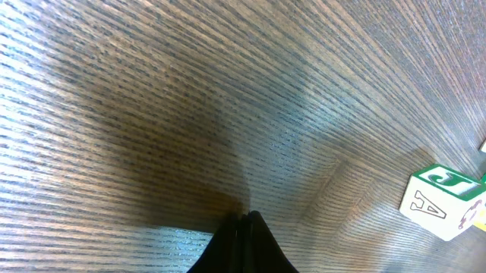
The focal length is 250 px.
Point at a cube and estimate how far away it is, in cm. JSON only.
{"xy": [444, 196], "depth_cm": 13.9}
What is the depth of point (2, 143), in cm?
5.5
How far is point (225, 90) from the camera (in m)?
0.074
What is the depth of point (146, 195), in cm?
7.6
